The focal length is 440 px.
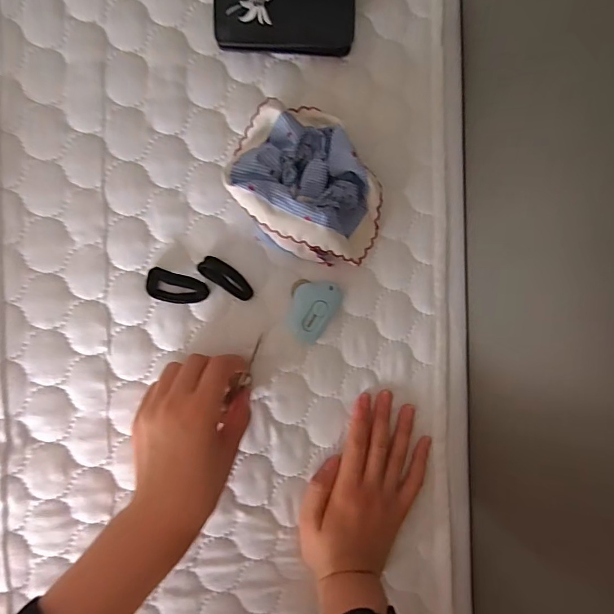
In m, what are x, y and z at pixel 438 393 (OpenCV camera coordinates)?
(0.116, 0.076, 0.393)

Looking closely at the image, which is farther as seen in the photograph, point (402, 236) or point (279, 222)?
point (402, 236)

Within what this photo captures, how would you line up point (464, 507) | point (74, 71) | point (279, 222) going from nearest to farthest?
1. point (279, 222)
2. point (74, 71)
3. point (464, 507)

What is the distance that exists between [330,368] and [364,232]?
11.8 centimetres

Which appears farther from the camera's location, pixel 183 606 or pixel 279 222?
pixel 183 606

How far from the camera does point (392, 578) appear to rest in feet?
1.300

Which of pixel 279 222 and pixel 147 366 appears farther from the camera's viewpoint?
pixel 147 366

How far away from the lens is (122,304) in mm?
355

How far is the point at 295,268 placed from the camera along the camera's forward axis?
1.215ft

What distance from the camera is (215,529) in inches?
14.19

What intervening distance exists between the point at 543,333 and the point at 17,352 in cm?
39.3

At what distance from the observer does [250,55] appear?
1.207 ft

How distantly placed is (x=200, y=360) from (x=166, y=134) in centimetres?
18.5

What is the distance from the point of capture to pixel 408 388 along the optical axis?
39.1 centimetres

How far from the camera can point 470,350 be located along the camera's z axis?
0.396 meters

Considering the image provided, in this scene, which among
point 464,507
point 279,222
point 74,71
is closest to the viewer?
point 279,222

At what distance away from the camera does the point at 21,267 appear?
1.122ft

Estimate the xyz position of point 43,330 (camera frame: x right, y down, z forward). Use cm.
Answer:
(-20.5, 1.9, 34.6)

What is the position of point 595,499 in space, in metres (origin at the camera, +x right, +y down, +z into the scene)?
(0.176, 0.117, 0.271)

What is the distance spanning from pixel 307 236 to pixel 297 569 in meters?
0.275

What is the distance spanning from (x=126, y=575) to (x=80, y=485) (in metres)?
0.109

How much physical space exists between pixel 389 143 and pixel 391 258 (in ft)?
0.325

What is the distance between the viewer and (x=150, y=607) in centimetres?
35.0
